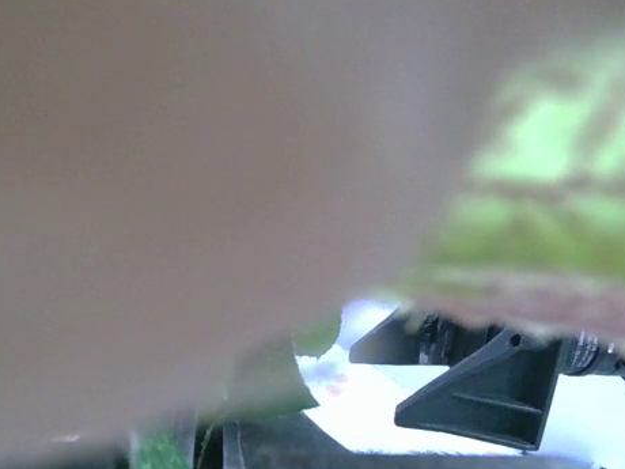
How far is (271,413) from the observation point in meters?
0.09

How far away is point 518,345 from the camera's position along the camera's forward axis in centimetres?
35.6

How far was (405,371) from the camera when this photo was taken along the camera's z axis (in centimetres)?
47.1

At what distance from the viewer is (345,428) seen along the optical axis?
1.700ft

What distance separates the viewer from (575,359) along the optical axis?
375 mm

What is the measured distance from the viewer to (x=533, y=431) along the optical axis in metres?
0.36

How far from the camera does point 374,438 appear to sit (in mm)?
519

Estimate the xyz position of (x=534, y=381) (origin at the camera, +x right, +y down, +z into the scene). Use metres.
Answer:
(0.128, 0.086, 0.359)

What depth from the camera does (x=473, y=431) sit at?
1.168 ft

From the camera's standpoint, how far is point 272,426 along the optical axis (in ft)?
0.28
